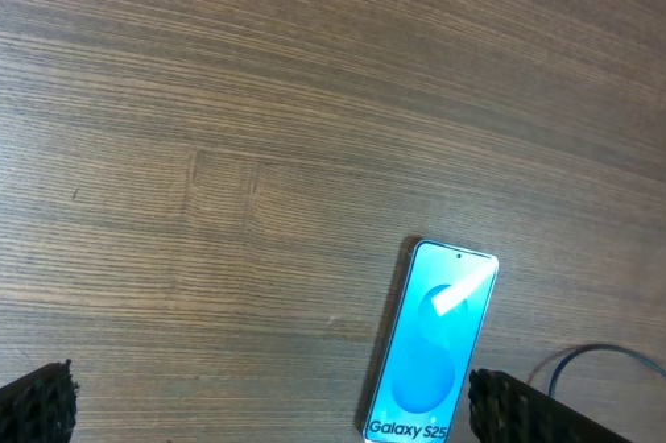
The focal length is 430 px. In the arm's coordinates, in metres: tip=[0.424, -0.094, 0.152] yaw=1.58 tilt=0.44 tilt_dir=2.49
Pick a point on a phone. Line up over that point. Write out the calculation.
Phone: at (453, 272)
Spot straight below the gripper: (202, 264)
Gap right in the image ≈ 0.169 m
Gap up in the image ≈ -0.012 m
Image right, in the arm's axes = (cos(yaw), sin(yaw)) = (cos(1.58), sin(1.58)) = (-0.009, 1.000)
Image up, in the arm's axes = (-sin(yaw), cos(yaw)) = (-1.000, -0.009)
Move = gap right × image right + gap up × image up = 0.169 × (-0.009, 1.000) + (-0.012) × (-1.000, -0.009) = (0.010, 0.169) m
Goal = tip + move = (0.424, -0.094) + (0.010, 0.169) = (0.434, 0.075) m
Length of the move = √(0.010² + 0.169²) = 0.169 m
Lined up already (within 0.02 m)? 0.169 ≥ 0.02, so no
